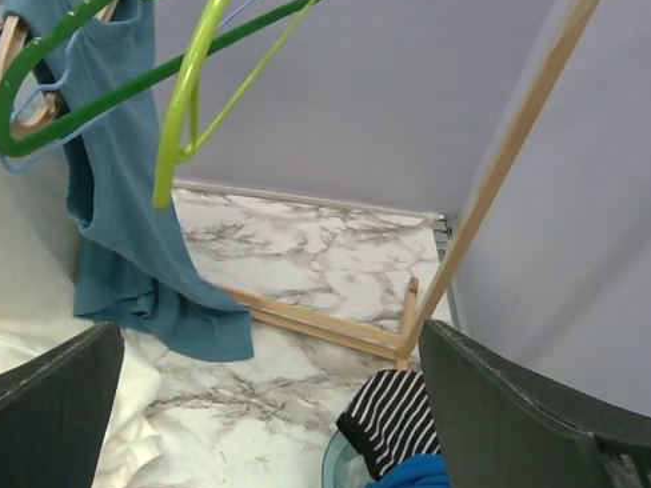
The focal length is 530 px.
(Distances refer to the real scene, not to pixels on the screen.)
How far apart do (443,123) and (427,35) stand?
5.52 inches

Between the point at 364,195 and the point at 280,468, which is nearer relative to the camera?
the point at 280,468

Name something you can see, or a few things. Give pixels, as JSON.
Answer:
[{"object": "hanger", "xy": [10, 48]}]

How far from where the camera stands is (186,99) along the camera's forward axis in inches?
10.91

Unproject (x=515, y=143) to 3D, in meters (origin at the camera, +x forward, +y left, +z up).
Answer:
(0.439, -0.154, 0.082)

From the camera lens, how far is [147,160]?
50.8cm

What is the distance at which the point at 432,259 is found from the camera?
835 mm

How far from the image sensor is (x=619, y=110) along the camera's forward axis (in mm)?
553

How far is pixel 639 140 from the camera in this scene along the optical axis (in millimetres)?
519

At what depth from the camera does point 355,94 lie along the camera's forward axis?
790 millimetres

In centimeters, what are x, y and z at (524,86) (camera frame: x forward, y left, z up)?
(75.0, -27.5, 21.9)

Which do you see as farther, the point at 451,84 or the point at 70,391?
the point at 451,84

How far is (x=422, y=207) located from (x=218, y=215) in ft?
1.158

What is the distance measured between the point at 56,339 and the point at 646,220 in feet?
2.000

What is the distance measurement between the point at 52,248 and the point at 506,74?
640 millimetres

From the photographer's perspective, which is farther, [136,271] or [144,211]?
[136,271]

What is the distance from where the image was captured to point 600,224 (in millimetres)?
557

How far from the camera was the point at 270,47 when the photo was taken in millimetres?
741
